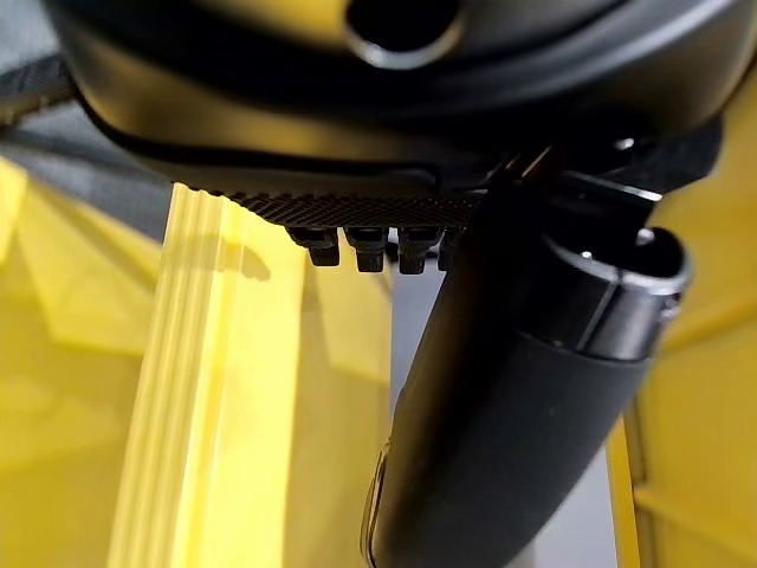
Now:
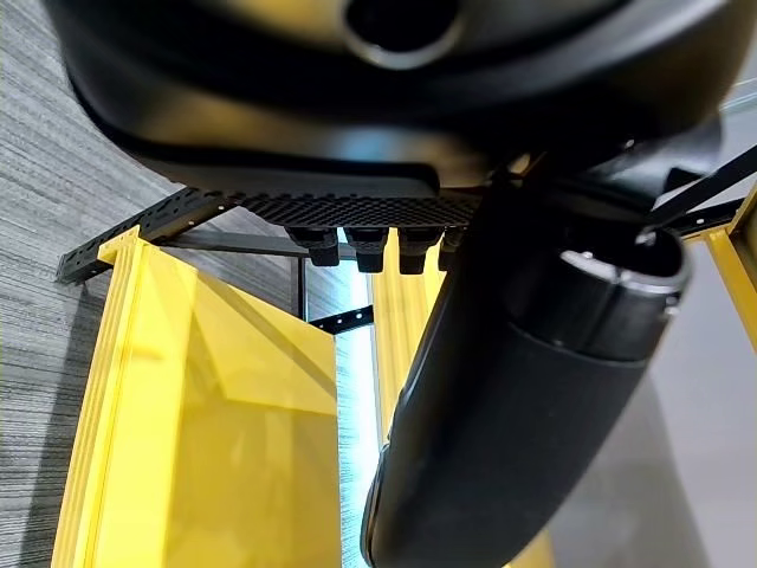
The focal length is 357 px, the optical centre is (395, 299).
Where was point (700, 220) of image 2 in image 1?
hidden
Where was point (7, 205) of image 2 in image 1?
out of view
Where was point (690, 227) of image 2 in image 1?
hidden
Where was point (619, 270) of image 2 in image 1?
on the gripper
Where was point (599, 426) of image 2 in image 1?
on the gripper
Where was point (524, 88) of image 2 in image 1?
on the gripper
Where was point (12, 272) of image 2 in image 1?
out of view
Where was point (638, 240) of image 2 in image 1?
on the gripper
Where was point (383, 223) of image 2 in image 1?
on the gripper
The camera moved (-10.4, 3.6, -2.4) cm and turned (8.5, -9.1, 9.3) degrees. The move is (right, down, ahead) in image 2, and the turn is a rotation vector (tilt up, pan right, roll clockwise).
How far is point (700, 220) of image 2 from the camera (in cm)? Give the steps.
In image 1: hidden, so can't triangulate
Depth by eye: about 59.6 cm
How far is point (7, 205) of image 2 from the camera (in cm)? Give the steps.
In image 1: out of view, so can't triangulate
Depth by eye: about 51.1 cm
